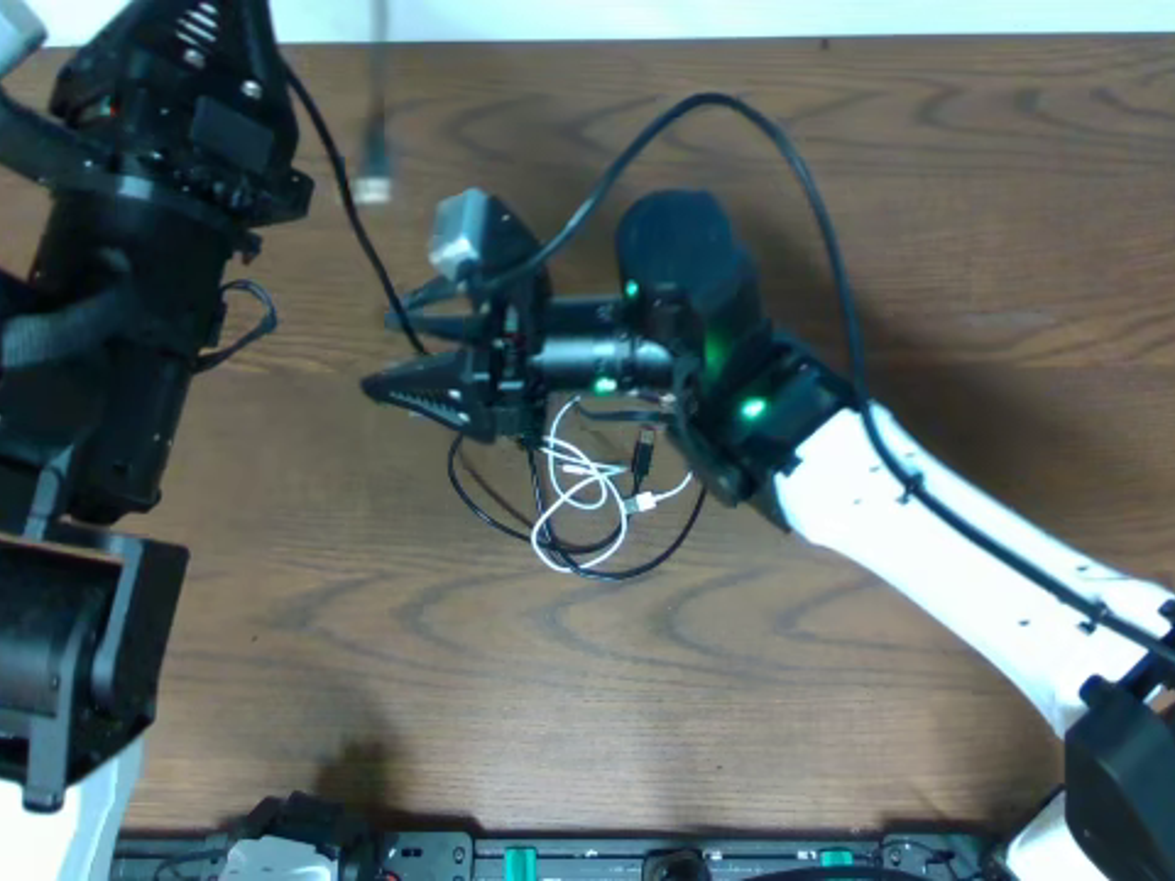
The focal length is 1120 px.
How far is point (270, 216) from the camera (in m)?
0.382
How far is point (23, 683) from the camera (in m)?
0.330
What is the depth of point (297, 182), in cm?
36.6
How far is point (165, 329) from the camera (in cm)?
36.0
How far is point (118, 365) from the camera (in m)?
0.350
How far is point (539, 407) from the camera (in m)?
0.631
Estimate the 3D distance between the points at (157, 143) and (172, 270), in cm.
4.2
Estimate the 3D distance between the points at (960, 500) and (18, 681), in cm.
37.8
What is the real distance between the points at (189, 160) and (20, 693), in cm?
16.8
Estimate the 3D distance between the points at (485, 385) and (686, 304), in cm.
12.5
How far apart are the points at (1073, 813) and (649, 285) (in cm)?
29.7
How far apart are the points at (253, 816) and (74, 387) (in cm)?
47.1
